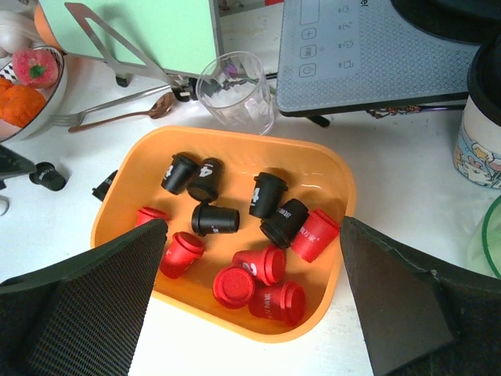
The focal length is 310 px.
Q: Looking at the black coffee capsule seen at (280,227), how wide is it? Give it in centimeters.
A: 2.8 centimeters
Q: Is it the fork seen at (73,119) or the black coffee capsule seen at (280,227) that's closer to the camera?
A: the black coffee capsule
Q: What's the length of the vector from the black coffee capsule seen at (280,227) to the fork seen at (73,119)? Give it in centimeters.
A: 41.1 centimeters
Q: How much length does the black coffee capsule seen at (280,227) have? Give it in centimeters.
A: 4.5 centimeters
